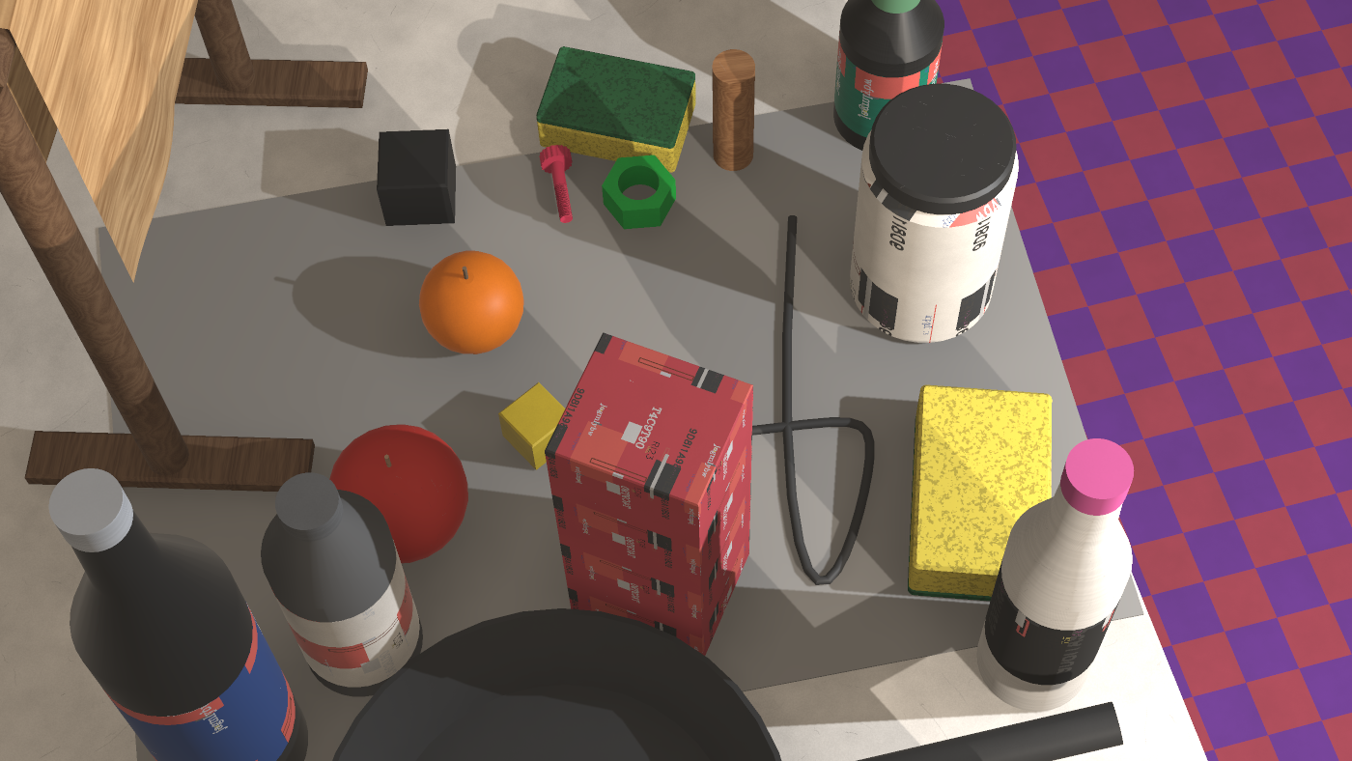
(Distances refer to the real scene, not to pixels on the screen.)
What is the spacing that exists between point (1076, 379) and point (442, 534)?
0.997m

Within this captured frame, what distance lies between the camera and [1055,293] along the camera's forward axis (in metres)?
2.031

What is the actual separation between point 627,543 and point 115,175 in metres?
0.308

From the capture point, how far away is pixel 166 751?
1016 mm

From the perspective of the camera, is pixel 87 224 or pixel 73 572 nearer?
pixel 73 572

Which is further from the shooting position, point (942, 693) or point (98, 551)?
point (942, 693)

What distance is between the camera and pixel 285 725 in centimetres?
106.4

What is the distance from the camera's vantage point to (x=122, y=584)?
891mm

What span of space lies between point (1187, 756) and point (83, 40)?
66.2 cm

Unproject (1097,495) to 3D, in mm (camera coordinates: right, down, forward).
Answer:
(185, 51, 922)

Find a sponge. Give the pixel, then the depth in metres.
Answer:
[972,484], 1.139 metres

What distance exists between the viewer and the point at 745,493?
3.533 feet

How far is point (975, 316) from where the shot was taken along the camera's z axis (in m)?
1.215

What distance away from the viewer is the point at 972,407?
1.162 meters

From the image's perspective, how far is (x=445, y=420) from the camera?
120.8 cm

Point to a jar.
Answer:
(932, 211)

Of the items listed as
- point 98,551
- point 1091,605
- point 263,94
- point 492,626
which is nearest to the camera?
point 98,551

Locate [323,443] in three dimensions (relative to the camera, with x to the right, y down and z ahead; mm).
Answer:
(-202, 36, 1203)

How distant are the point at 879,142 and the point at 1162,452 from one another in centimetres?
92.0
